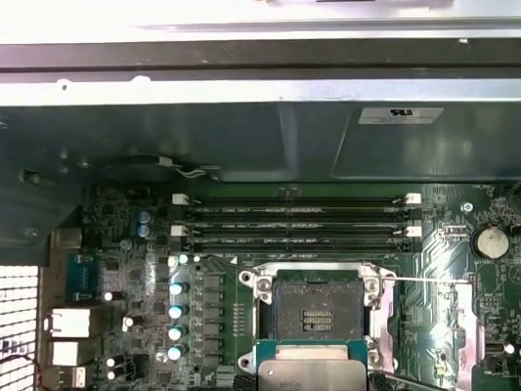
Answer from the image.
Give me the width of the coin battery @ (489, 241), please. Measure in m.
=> Approx. 0.02 m
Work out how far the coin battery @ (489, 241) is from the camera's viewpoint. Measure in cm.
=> Approx. 25 cm
